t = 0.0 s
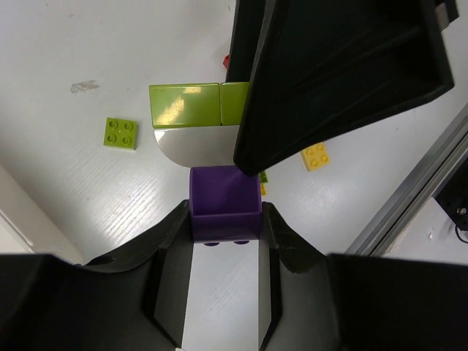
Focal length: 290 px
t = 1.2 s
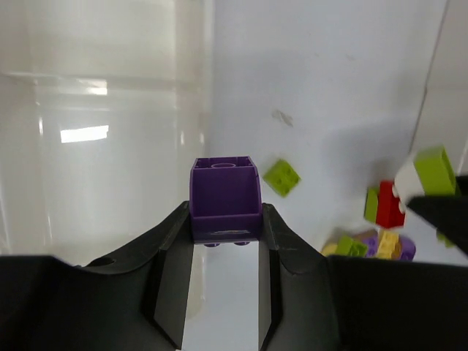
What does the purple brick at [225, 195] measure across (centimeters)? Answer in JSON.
{"value_cm": 3.4}
